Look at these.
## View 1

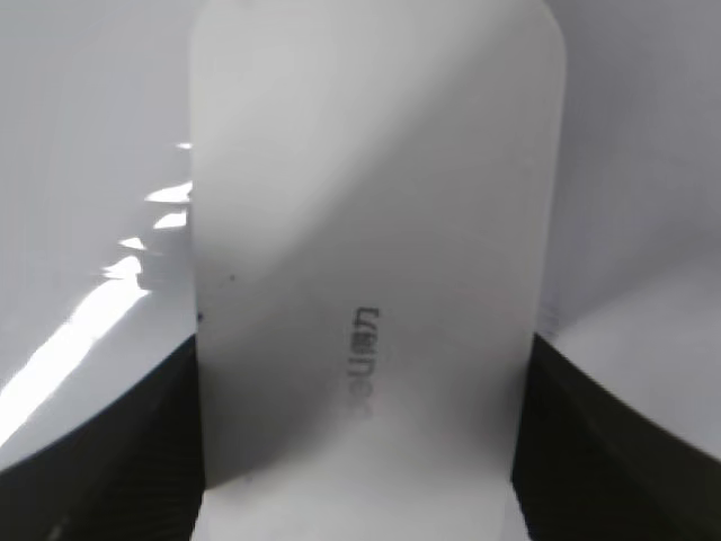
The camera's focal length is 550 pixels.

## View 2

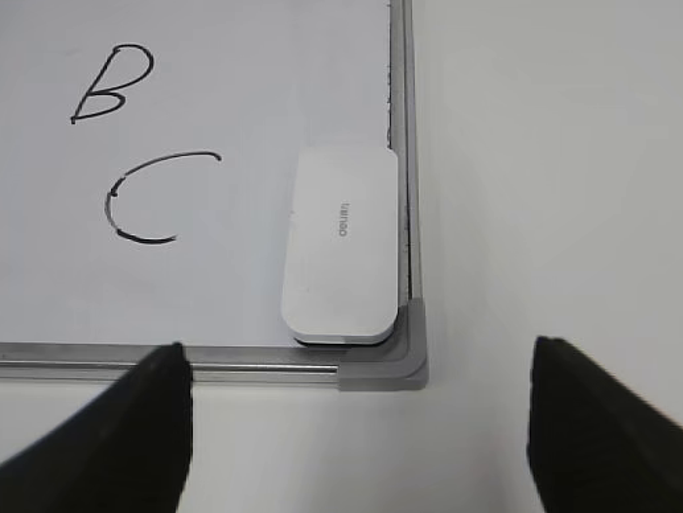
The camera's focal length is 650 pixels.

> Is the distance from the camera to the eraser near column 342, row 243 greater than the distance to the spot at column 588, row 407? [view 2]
Yes
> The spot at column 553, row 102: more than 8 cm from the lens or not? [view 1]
Yes
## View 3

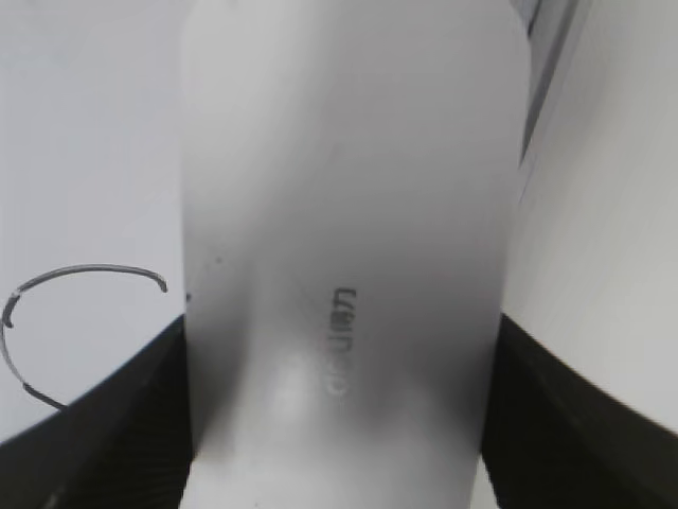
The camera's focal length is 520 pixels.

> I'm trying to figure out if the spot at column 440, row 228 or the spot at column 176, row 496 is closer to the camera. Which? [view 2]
The spot at column 176, row 496
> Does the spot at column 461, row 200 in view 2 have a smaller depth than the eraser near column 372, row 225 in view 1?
No
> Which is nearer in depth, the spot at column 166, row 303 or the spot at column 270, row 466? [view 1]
The spot at column 270, row 466
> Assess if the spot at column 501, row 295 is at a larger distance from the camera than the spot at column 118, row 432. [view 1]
Yes
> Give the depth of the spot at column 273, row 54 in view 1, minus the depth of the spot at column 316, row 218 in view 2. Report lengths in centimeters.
-27.0 cm
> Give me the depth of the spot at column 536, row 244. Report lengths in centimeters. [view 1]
10.1 cm
